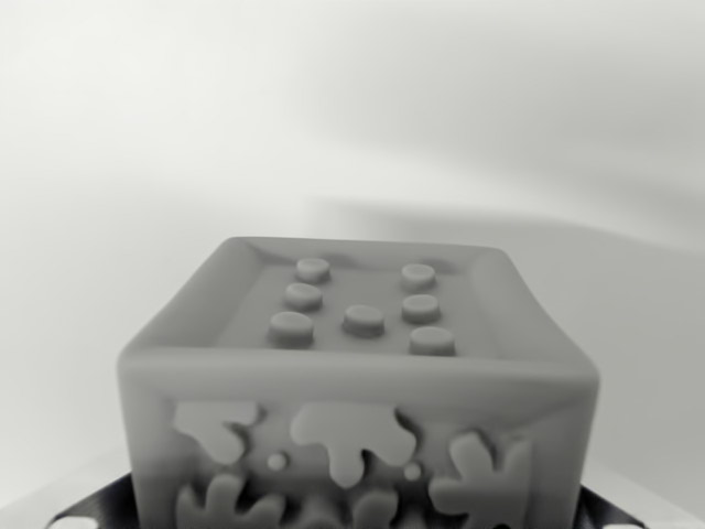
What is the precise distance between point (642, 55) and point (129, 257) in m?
0.152

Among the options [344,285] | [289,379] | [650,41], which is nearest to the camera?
[289,379]

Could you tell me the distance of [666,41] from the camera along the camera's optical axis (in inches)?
5.79

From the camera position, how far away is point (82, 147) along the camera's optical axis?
0.510ft

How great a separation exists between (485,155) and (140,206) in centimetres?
9.9

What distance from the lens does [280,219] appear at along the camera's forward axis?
0.528 ft

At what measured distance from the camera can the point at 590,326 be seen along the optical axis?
16.9 cm

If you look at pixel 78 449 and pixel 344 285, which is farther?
pixel 78 449

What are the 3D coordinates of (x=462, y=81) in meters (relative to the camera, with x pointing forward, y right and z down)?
(0.150, 0.027, -0.050)

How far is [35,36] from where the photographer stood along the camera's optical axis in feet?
0.484

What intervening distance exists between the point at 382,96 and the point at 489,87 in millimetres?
29

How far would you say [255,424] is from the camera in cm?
7.1

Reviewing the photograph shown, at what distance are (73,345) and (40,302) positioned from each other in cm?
1.6

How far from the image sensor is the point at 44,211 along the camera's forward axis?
0.527ft

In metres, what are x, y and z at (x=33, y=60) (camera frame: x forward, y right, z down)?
(0.149, -0.087, -0.055)

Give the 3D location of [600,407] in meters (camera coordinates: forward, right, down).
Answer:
(0.177, 0.075, 0.044)

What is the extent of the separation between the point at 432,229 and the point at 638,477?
109 mm

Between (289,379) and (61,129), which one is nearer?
(289,379)

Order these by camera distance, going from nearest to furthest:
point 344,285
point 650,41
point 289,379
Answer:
1. point 289,379
2. point 344,285
3. point 650,41

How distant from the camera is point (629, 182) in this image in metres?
0.157

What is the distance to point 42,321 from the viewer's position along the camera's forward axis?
170 millimetres

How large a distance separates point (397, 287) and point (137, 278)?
0.101 meters

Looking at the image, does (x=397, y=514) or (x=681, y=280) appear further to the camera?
(x=681, y=280)
